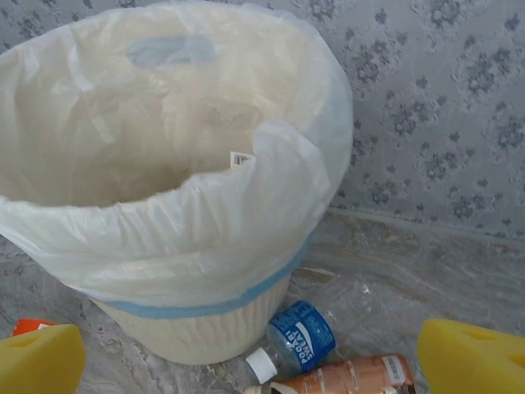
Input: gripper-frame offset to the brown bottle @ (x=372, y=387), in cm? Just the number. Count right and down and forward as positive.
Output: (11.6, 21.2, 14.4)
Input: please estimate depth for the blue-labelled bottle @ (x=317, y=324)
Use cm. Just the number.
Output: 35.3
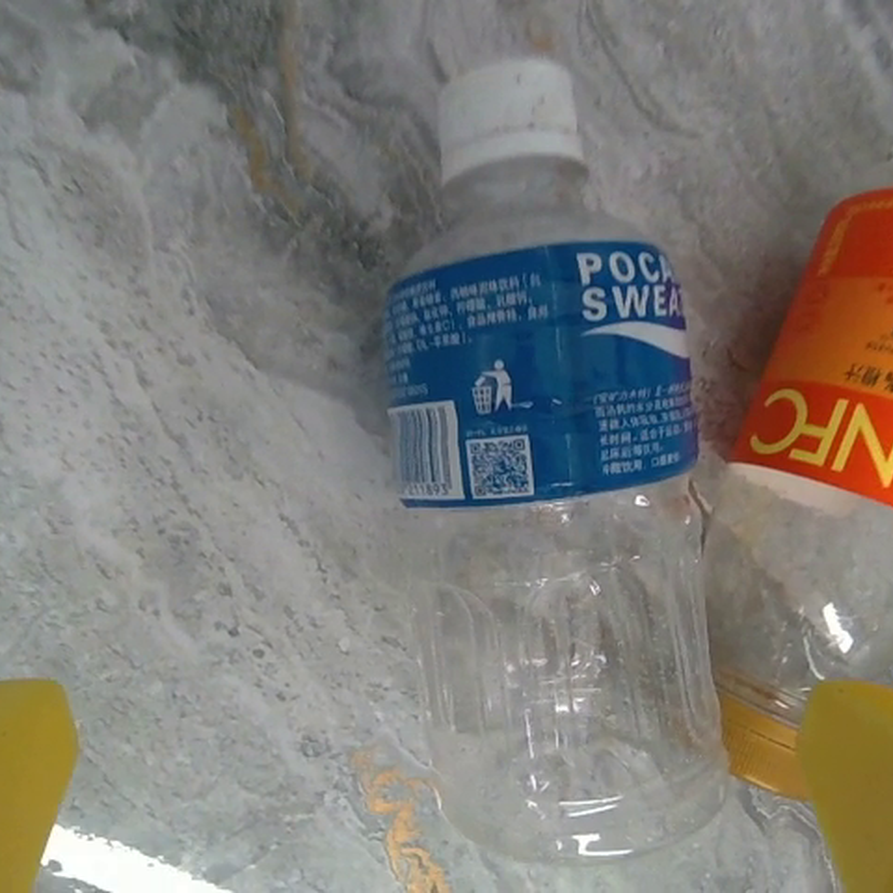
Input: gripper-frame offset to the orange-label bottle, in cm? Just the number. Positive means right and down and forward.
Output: (10.3, -0.9, 8.7)
